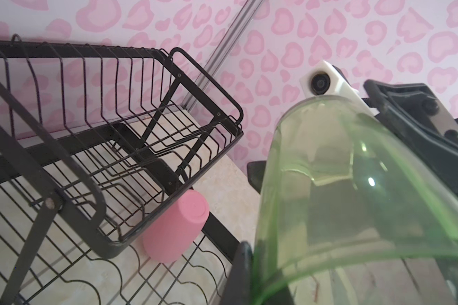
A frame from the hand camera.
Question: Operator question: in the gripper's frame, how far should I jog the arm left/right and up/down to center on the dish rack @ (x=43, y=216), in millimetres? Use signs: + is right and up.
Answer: (-147, -41)

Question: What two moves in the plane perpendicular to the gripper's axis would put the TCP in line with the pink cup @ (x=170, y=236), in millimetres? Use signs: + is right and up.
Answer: (-129, -225)

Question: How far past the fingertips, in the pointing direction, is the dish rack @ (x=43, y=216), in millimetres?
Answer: 59

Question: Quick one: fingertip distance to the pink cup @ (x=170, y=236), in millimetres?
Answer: 323

